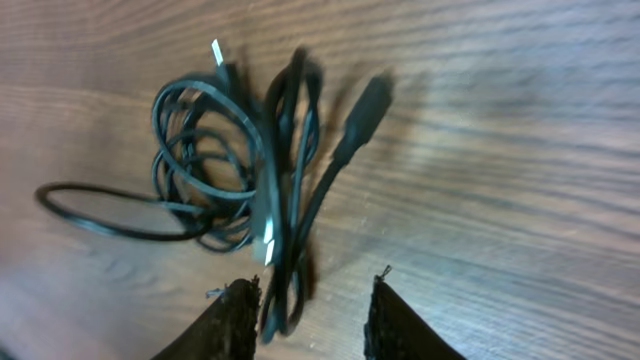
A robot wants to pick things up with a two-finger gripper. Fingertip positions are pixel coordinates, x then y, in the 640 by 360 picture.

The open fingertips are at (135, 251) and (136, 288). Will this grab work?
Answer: No

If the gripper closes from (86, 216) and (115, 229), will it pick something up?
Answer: No

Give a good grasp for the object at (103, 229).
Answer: [[108, 211], [111, 240]]

